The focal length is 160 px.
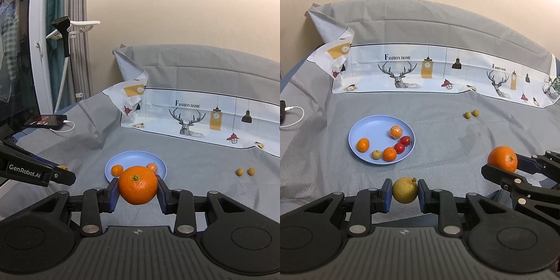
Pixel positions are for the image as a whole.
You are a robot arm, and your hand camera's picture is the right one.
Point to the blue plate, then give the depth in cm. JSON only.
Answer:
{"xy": [365, 127], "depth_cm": 46.8}

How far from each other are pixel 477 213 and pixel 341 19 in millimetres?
797

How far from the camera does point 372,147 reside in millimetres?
430

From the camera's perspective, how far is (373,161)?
1.305 feet

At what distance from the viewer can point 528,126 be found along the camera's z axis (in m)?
0.66

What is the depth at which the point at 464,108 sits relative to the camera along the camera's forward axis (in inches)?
25.74

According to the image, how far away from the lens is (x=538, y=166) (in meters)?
0.14

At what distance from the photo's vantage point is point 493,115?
65.9 centimetres

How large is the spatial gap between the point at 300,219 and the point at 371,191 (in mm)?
55

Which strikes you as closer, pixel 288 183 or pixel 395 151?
pixel 288 183

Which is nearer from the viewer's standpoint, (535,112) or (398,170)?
(398,170)

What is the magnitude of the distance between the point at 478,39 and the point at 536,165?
0.80m

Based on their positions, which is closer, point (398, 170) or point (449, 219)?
point (449, 219)

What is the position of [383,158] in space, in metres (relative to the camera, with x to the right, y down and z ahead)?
(-0.096, 0.048, 0.412)

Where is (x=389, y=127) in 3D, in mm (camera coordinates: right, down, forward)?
(-94, -38, 489)

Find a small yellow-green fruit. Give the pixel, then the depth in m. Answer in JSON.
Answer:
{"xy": [404, 190], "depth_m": 0.124}

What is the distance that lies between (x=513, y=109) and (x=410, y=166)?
66.8 cm

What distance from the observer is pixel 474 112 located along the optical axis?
24.95 inches

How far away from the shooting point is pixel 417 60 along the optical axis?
2.320 feet
